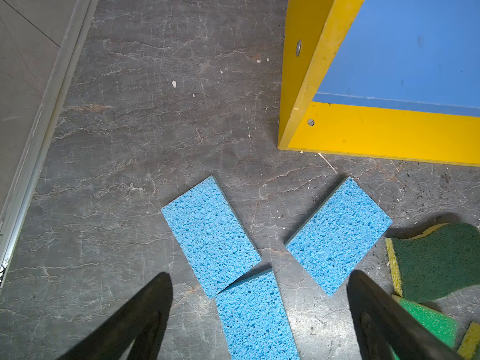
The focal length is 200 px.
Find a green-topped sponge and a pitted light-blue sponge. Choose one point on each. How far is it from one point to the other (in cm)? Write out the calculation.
Green-topped sponge: pixel (440, 261), depth ≈ 24.1 cm
Pitted light-blue sponge: pixel (338, 235), depth ≈ 25.2 cm
Gap across the image ≈ 12.1 cm
Depth gap = 25.2 − 24.1 = 1.1 cm
Straight-line distance = √(gap across the image² + depth gap²) = √(12.1² + 1.1²) = 12.1 cm
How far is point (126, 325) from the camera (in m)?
0.065
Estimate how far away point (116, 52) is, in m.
0.305
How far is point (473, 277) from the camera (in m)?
0.240
